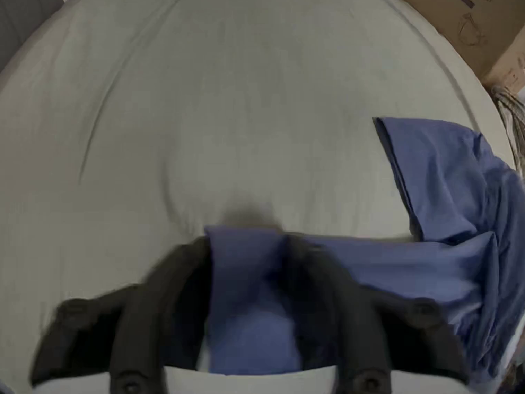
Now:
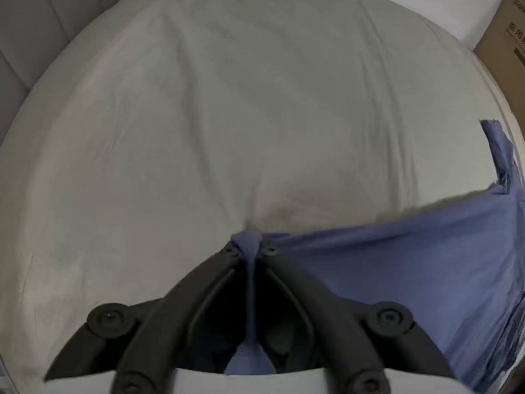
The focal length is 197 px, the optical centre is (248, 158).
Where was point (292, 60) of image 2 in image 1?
[119, 10]
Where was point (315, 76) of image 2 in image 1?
[125, 12]
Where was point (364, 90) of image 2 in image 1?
[154, 7]
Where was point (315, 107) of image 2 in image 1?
[112, 25]
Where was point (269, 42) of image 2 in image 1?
[114, 7]
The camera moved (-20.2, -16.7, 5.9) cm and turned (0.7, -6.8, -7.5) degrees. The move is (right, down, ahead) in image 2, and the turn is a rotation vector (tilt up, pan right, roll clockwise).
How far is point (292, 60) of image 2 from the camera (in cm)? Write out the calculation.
Same point in image 1: (119, 10)
Lens distortion: too large to triangulate
Depth: about 18.8 cm
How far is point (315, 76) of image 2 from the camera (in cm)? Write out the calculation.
Same point in image 1: (125, 12)
Lens distortion: too large to triangulate
Depth: about 17.7 cm
